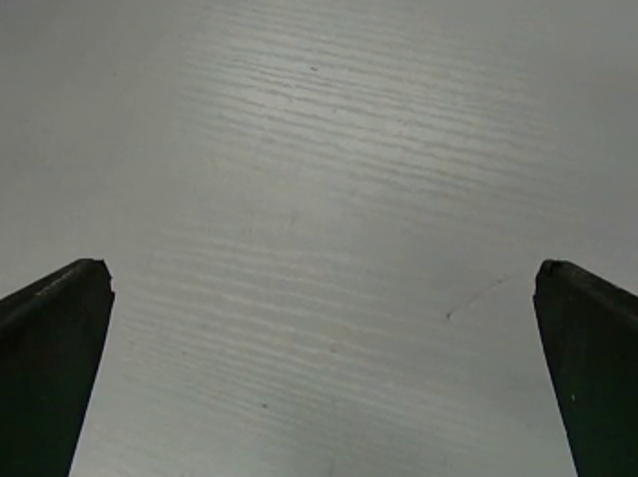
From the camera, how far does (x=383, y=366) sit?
0.215m

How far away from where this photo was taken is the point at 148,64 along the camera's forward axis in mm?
253

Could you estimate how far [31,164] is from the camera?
0.263m

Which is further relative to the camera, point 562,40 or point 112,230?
point 112,230

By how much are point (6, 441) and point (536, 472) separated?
0.144 m

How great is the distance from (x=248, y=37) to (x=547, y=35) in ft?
0.323

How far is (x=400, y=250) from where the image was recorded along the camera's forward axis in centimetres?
21.8

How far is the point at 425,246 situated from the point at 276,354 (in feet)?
0.186

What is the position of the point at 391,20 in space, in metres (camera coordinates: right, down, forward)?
(0.023, -0.071, 0.228)

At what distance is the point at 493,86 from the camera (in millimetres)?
215

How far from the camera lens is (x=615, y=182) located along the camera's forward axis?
7.95 inches

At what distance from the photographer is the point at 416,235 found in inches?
8.54

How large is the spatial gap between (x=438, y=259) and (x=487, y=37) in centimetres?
7.0

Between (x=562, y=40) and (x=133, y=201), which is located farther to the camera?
(x=133, y=201)

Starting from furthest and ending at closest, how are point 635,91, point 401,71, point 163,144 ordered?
point 163,144, point 401,71, point 635,91

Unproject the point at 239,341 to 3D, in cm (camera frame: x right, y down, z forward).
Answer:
(-2.5, 3.2, 23.0)

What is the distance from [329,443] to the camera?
0.217m

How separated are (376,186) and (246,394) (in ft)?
0.248

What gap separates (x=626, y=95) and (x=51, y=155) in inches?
7.69

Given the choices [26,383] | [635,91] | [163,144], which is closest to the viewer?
[26,383]

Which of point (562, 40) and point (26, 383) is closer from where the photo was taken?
point (26, 383)

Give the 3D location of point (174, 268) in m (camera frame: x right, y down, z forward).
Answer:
(-0.048, 0.010, 0.240)

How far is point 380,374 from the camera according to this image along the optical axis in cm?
21.5
